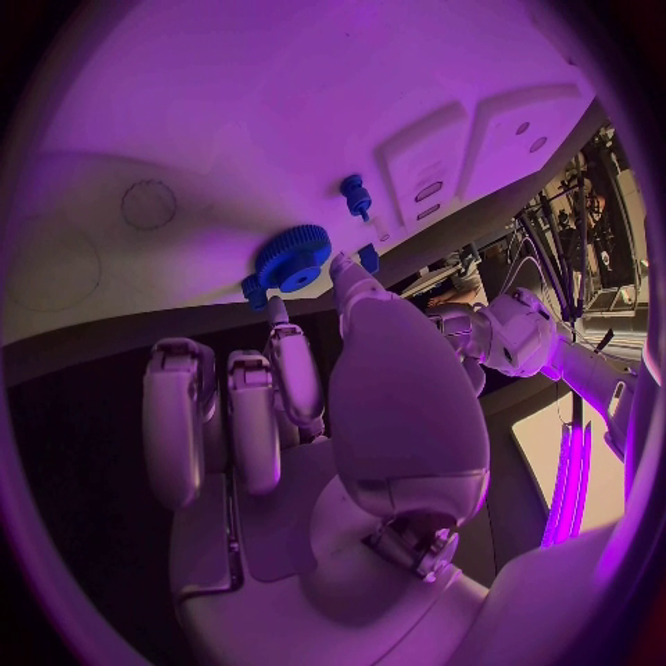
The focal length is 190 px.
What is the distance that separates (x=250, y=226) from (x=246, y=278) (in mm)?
59

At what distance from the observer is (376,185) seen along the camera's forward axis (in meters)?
0.107

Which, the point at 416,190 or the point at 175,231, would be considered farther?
the point at 416,190

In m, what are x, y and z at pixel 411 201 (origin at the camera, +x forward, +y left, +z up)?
(0.126, -0.066, 0.083)

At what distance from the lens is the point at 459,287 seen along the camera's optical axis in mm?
1503

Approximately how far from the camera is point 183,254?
86mm

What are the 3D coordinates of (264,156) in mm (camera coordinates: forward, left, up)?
(61, 26, 58)

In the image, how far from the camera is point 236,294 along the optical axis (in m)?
0.172

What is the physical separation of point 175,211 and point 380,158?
0.105m

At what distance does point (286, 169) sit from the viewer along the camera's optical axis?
0.240 feet

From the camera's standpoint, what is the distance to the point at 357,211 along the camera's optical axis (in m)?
0.099

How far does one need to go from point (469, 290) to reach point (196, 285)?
1.865 m

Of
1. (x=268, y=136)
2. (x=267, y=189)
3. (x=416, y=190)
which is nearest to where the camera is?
(x=268, y=136)

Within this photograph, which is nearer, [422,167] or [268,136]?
[268,136]

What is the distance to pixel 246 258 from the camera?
124 mm

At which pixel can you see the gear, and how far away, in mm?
(293, 257), 129 mm

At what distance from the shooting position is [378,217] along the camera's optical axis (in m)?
0.147
